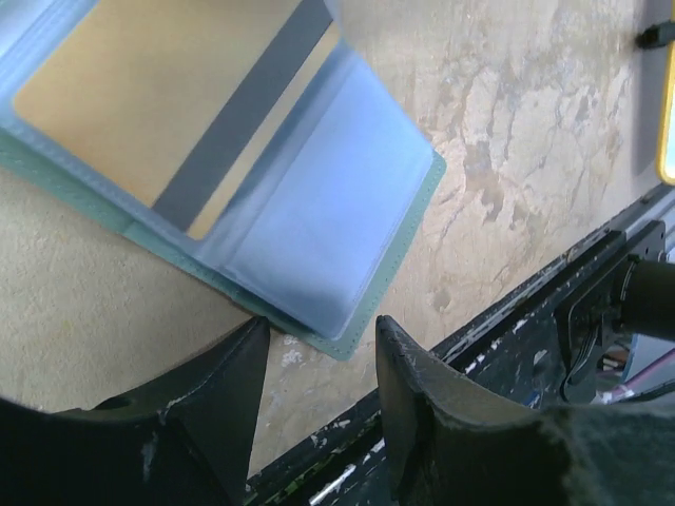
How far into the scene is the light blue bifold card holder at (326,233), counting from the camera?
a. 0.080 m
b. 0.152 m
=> b.
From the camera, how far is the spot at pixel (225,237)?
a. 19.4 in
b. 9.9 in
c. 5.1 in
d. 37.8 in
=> c.
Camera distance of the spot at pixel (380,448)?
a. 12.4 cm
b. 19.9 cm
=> b.
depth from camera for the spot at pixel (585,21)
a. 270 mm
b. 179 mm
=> a.
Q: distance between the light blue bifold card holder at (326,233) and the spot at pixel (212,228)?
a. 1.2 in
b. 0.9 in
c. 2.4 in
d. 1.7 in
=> d.
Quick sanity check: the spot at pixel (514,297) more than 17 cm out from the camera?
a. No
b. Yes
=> b.
